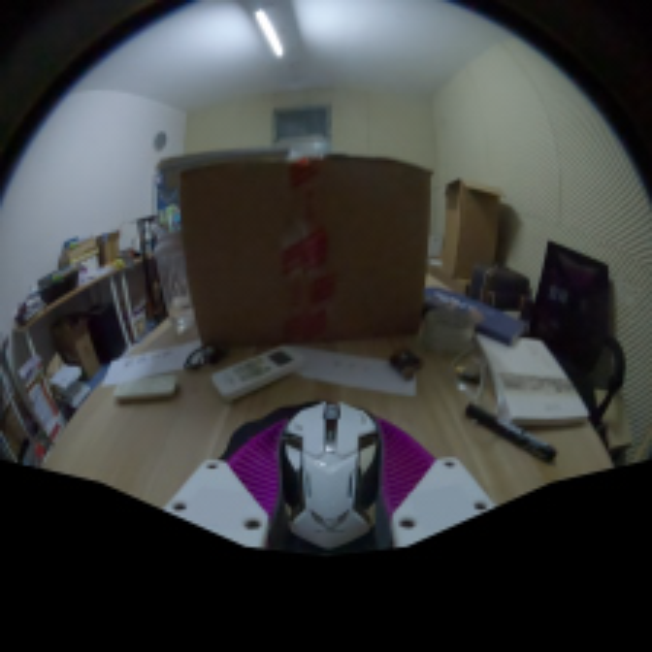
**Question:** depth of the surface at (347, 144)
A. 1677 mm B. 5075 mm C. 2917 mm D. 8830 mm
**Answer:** C.

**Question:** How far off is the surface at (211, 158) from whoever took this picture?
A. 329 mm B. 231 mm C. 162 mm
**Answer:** A.

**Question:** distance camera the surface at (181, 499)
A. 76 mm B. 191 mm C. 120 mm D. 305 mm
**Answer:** A.

